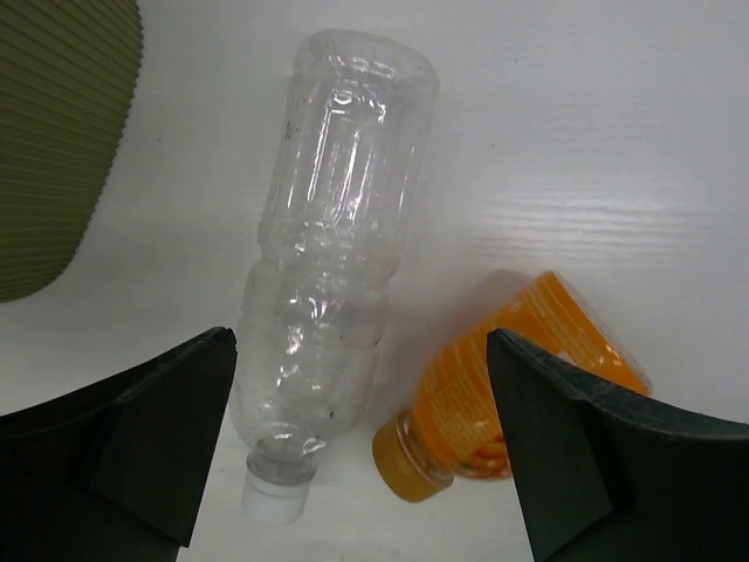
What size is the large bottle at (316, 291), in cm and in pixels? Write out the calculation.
Real size ≈ 20.7 cm
Endpoints: (265, 518), (375, 37)
Size in the image = √((375 − 265)² + (518 − 37)²) = 493 px
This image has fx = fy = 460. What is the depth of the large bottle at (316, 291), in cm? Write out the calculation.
Depth = focal length × real size / size in the image = 460 × 20.7 / 493 = 19.3 cm
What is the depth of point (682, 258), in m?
0.225
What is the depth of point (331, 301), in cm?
18.6
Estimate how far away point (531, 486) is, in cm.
11.0
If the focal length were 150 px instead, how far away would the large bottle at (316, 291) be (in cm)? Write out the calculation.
Depth = focal length × real size / size in the image = 150 × 20.7 / 493 = 6.3 cm
